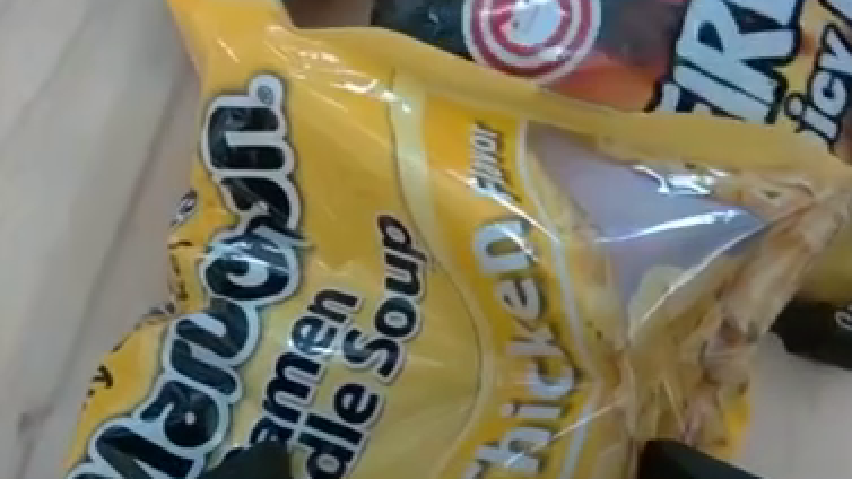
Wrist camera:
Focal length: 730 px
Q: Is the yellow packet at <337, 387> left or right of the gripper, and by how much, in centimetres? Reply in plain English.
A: Lining my fingers up with the yellow packet at <337, 387> takes a sideways move of 1.7 centimeters left.
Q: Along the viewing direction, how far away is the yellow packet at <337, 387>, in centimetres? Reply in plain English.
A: The camera depth at the yellow packet at <337, 387> is 9.4 centimeters.
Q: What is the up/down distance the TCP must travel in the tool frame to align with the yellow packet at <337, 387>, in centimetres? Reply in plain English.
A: The TCP, moving up or down in the tool frame to center on the yellow packet at <337, 387>, needs to go 1.8 centimeters up.
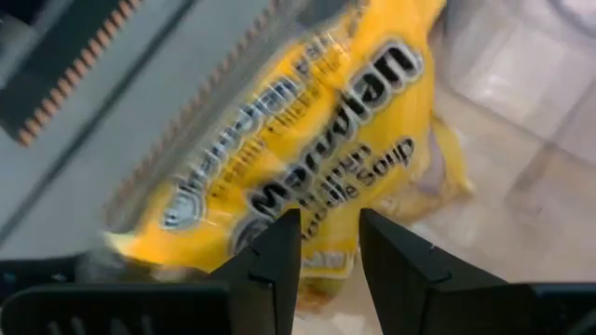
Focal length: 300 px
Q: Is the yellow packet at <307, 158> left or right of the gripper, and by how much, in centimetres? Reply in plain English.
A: Lining my fingers up with the yellow packet at <307, 158> takes a sideways move of 0.8 centimeters left.
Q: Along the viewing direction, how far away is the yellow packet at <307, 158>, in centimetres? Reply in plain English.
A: The camera depth at the yellow packet at <307, 158> is 10.8 centimeters.
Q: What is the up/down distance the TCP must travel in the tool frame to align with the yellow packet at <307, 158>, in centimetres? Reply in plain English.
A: The TCP, moving up or down in the tool frame to center on the yellow packet at <307, 158>, needs to go 2.2 centimeters up.
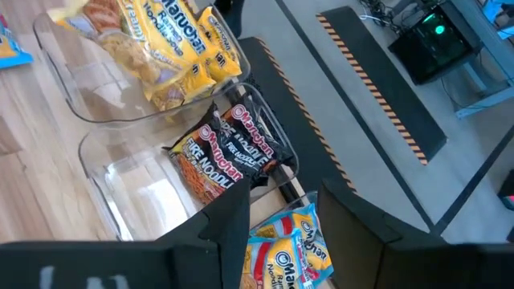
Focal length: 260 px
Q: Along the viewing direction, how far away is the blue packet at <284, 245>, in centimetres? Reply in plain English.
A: The camera depth at the blue packet at <284, 245> is 35.0 centimeters.
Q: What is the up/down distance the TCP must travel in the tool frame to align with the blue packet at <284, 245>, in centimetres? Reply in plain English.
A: The TCP, moving up or down in the tool frame to center on the blue packet at <284, 245>, needs to go 19.3 centimeters down.
